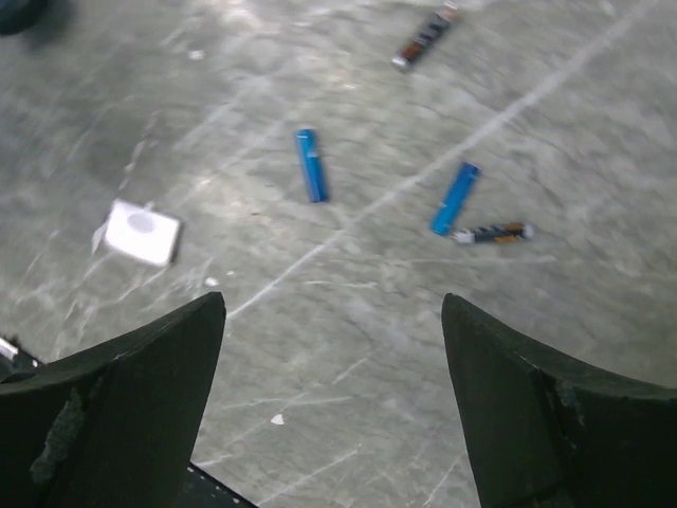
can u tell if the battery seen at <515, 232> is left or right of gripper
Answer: Right!
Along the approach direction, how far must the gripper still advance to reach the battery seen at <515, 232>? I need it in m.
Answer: I'd say 0.078 m.
